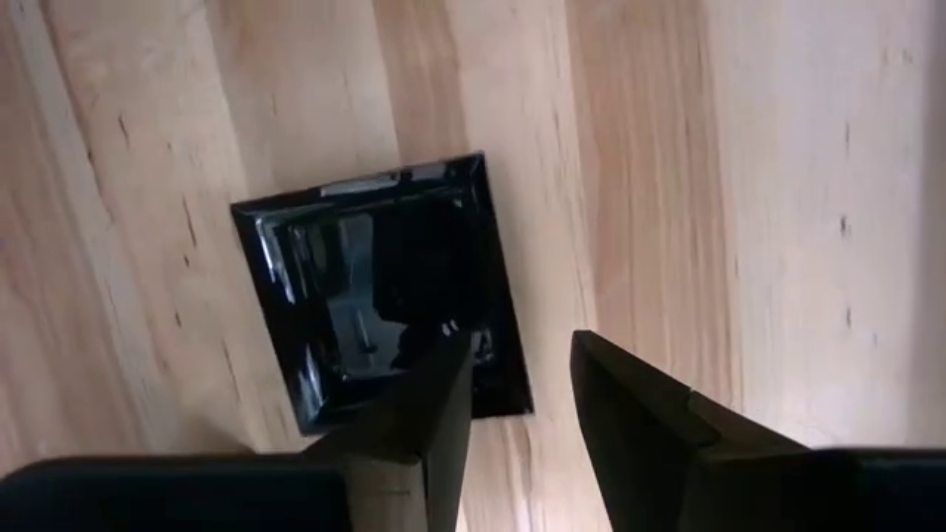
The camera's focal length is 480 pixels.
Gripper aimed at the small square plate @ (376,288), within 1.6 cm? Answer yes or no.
No.
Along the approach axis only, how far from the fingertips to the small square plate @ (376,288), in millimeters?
~20 mm.
